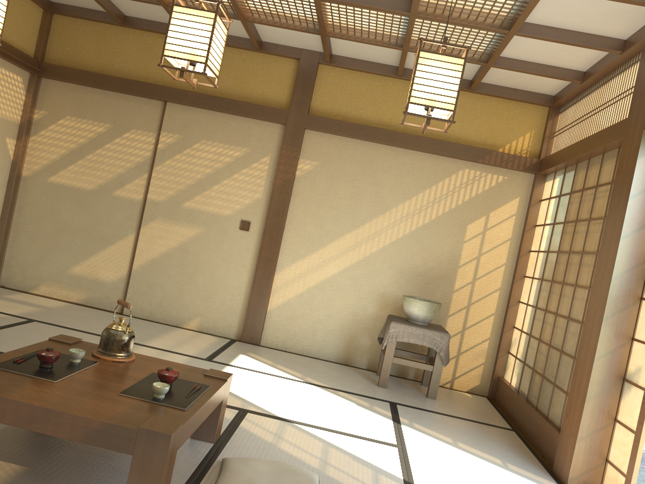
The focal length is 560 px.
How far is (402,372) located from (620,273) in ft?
8.67

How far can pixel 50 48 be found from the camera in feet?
19.1

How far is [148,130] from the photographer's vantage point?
5780 mm

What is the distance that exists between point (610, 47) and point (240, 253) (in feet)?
12.0

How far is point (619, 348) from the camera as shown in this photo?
3370 mm

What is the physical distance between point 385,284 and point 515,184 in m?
1.61

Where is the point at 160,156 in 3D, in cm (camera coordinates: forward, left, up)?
(575, 167, 88)

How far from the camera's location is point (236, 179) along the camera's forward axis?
569cm

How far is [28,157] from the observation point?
231 inches

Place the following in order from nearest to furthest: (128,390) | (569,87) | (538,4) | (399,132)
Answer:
(128,390) → (538,4) → (569,87) → (399,132)

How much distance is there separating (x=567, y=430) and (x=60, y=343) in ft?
10.1

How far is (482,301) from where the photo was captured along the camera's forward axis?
18.1 feet

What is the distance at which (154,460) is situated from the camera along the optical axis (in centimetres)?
208

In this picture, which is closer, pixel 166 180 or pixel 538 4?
pixel 538 4

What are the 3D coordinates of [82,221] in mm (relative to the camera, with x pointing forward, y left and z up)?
(5824, 2506, 213)

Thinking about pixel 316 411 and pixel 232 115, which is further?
pixel 232 115

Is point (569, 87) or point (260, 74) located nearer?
point (569, 87)

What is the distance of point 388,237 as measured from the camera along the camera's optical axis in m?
5.57

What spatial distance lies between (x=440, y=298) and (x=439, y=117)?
3094 mm

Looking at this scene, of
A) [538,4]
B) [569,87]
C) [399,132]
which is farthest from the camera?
[399,132]

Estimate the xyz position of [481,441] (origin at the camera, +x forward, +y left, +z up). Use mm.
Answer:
(3965, -1129, -1415)

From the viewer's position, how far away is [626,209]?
3.38 metres

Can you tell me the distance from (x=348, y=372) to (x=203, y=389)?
270cm
